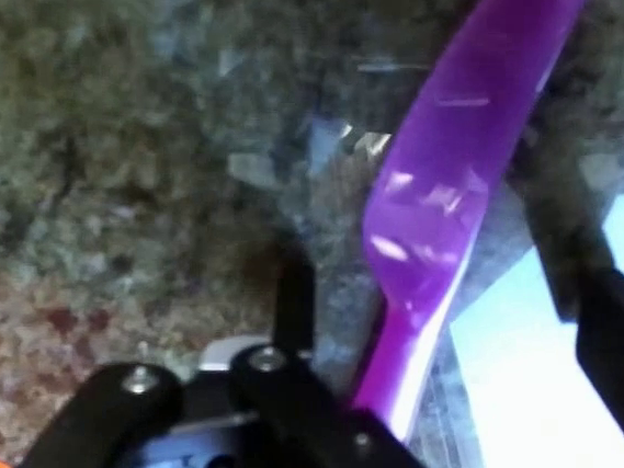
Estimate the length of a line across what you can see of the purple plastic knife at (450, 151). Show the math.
Physical size: about 2.1 cm
Edge pixels: (397, 130), (504, 174)
Size in pixels = sqrt((504 - 397)^2 + (174 - 130)^2) = 116 px
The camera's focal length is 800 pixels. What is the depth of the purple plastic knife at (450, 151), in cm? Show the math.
Depth = focal length * physical size / size in pixels = 800 * 2.1 / 116 = 14.5 cm
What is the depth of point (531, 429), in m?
0.194
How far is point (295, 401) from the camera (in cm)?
10.8
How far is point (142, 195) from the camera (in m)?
0.155
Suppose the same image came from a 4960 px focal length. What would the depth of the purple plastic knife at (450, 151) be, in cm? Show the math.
Depth = focal length * physical size / size in pixels = 4960 * 2.1 / 116 = 89.8 cm
